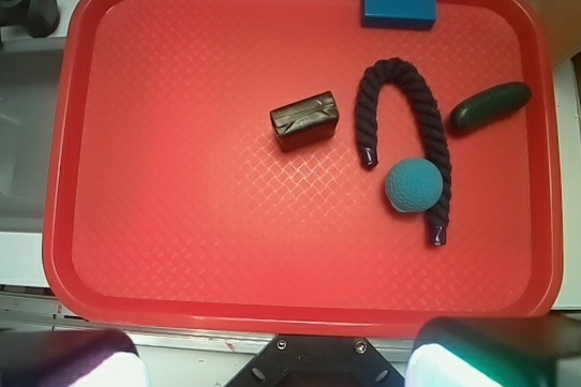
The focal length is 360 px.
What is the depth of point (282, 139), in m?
0.261
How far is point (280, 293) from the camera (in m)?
0.282
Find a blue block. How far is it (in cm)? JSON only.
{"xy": [400, 8], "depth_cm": 28.9}
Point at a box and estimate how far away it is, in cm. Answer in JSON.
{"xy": [306, 120], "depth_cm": 25.6}
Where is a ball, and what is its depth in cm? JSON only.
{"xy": [413, 185], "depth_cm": 25.4}
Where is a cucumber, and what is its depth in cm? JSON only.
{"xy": [490, 104], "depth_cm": 27.1}
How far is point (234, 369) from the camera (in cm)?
28.2
